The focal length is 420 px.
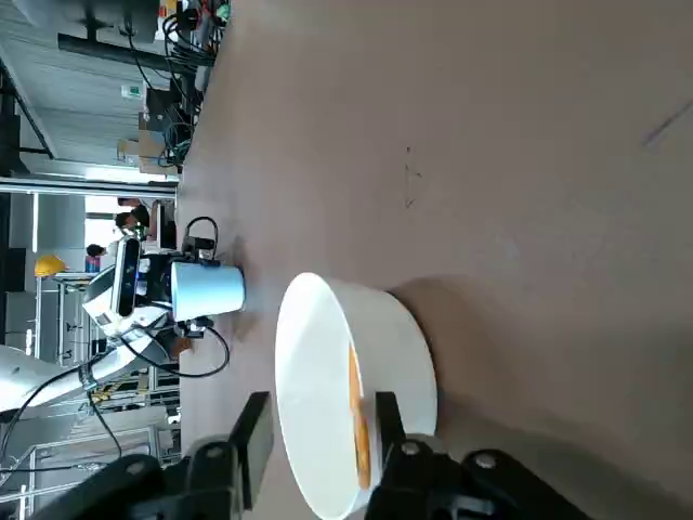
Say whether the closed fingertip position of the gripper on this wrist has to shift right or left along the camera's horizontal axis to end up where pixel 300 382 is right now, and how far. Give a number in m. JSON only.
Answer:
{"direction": "left", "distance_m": 0.021}

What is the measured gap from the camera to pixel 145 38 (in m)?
1.146

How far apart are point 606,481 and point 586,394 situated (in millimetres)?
25

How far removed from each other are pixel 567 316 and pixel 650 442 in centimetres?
4.0

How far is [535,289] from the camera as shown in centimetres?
14.7

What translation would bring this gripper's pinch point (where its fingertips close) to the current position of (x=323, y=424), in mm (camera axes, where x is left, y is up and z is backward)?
(6, -42, -93)

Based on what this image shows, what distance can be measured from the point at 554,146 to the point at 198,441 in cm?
14.2

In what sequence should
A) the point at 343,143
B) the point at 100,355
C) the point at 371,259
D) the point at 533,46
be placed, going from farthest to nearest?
the point at 100,355 > the point at 343,143 > the point at 371,259 > the point at 533,46

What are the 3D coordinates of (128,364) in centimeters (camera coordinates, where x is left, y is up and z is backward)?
(35.3, -16.5, -66.9)

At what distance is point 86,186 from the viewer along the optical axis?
63.23 inches

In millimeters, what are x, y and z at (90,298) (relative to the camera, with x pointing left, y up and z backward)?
(402, -57, -649)

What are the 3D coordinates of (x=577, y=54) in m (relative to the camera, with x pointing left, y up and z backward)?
(-0.073, 0.066, -0.132)

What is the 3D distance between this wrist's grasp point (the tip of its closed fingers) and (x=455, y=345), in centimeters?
6.6

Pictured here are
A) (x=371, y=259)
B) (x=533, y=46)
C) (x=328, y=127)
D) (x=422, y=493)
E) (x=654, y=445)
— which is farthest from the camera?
(x=328, y=127)

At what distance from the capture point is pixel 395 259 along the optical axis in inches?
8.97

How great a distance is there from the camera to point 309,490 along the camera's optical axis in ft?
0.714

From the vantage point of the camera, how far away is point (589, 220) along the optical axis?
0.129 metres

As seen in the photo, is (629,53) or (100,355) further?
(100,355)

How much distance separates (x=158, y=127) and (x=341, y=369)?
132.5cm

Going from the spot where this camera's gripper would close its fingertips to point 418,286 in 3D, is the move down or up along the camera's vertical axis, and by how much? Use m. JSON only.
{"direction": "up", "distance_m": 0.042}

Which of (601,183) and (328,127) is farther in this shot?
(328,127)

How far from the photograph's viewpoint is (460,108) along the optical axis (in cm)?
18.1

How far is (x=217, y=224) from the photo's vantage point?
749mm

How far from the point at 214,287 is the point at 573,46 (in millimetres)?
469

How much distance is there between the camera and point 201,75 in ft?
2.844

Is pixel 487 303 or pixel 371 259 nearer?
pixel 487 303

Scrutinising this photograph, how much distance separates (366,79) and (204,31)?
29.76 inches
